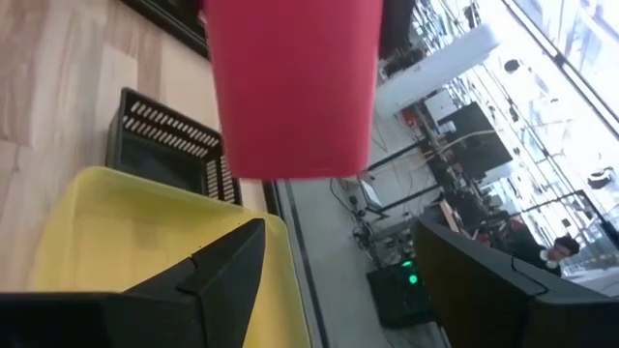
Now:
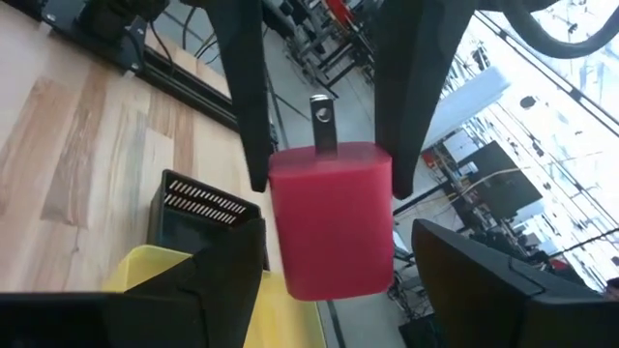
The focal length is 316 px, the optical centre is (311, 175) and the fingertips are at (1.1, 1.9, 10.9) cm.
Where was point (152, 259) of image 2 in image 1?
[106, 183]
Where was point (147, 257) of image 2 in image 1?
[100, 180]
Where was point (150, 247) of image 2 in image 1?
[104, 170]
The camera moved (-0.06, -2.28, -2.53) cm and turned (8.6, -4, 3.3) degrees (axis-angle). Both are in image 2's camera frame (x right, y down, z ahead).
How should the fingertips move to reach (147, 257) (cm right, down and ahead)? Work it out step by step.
Same point in image 1: (100, 180)
Lens distortion: small, but the shift is too small to rely on once the turn is undone
Estimated depth ≈ 28.2 cm
Right of the camera ≈ -14.8 cm
Down from the camera ≈ 7.4 cm
From the fingertips = (right, down, depth) - fingertips = (-14.8, 7.4, 28.2) - (1.1, 1.9, 10.9) = (-15.9, 5.5, 17.3) cm
Between the fingers? no
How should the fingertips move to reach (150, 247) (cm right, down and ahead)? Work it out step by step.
Same point in image 1: (104, 170)
Lens distortion: small, but the shift is too small to rely on once the turn is undone
Estimated depth ≈ 28.4 cm
Right of the camera ≈ -14.6 cm
Down from the camera ≈ 6.6 cm
From the fingertips = (right, down, depth) - fingertips = (-14.6, 6.6, 28.4) - (1.1, 1.9, 10.9) = (-15.7, 4.7, 17.5) cm
Between the fingers? no
